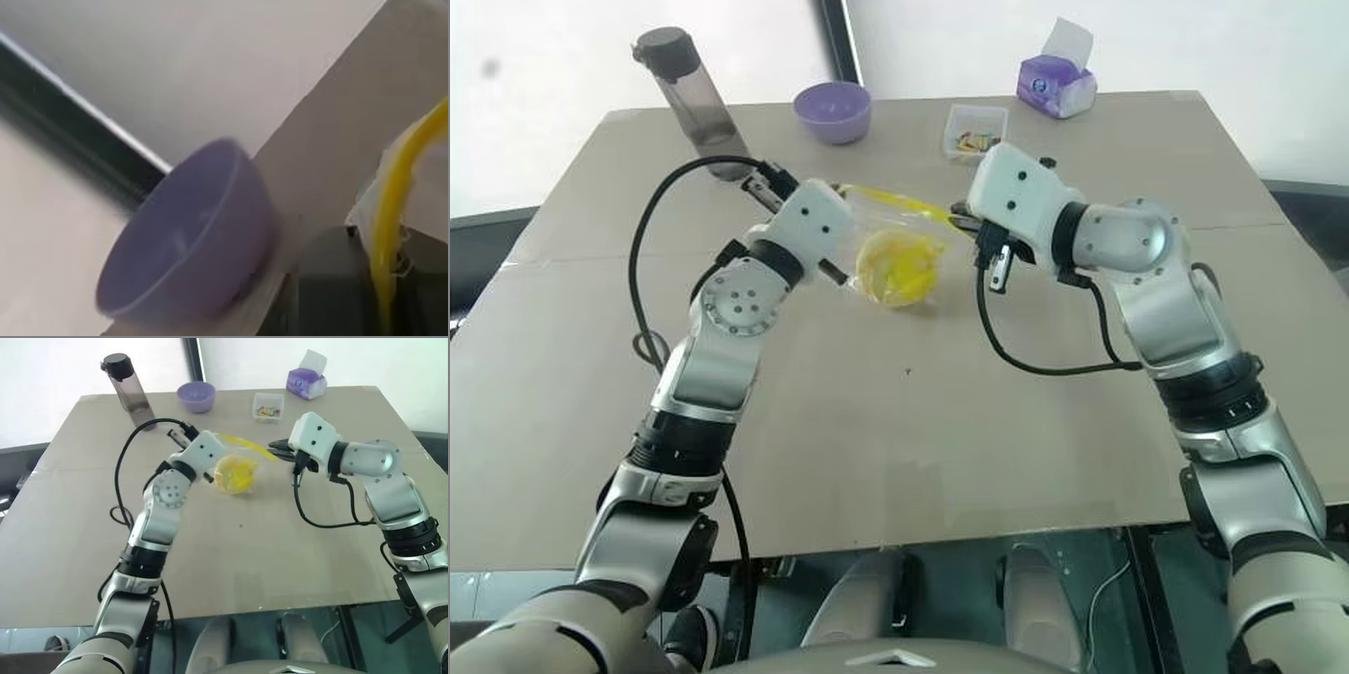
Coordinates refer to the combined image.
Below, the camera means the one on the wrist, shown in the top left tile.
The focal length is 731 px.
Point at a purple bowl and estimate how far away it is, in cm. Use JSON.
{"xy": [192, 257], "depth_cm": 42.9}
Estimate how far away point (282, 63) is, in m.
0.83
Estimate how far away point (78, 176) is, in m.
0.80
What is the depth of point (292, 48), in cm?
82.9
